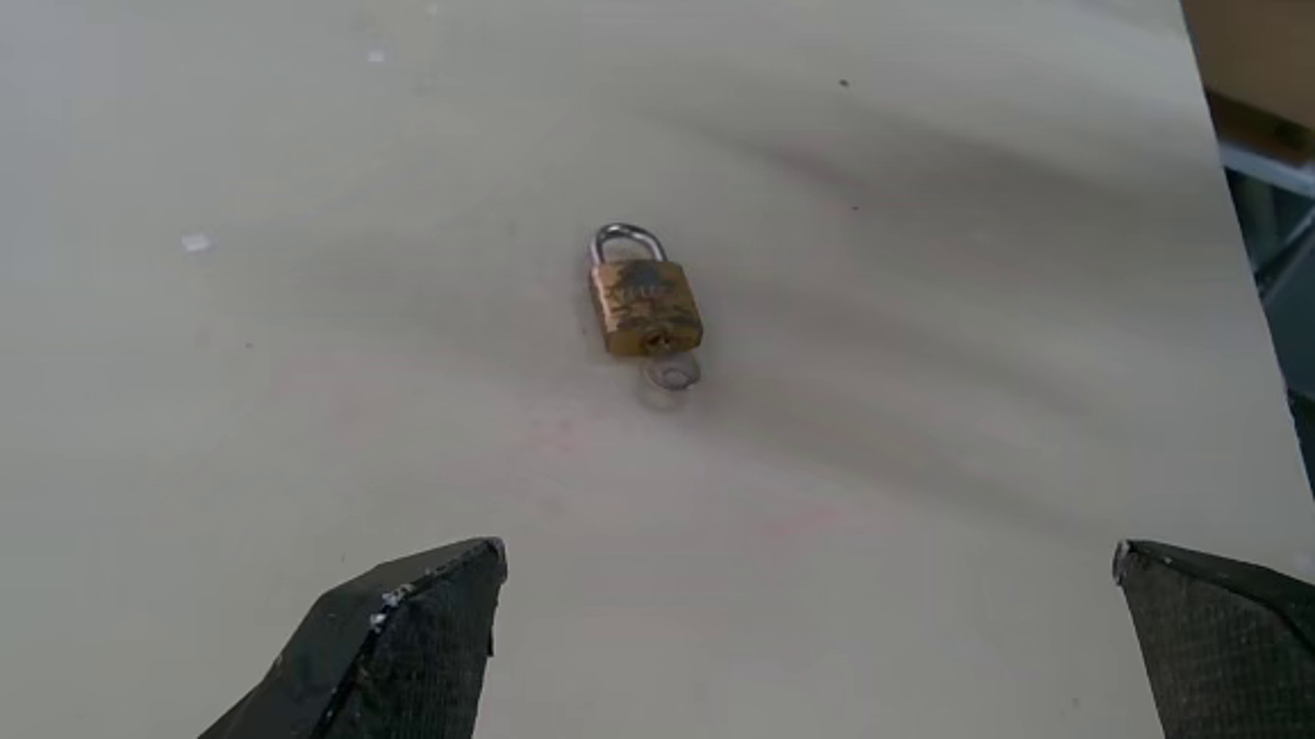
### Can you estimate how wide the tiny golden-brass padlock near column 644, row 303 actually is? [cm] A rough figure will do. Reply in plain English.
The real width of the tiny golden-brass padlock near column 644, row 303 is roughly 2 cm.

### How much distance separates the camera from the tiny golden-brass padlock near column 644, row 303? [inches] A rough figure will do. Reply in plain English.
From the lens, the tiny golden-brass padlock near column 644, row 303 is about 8 in away.

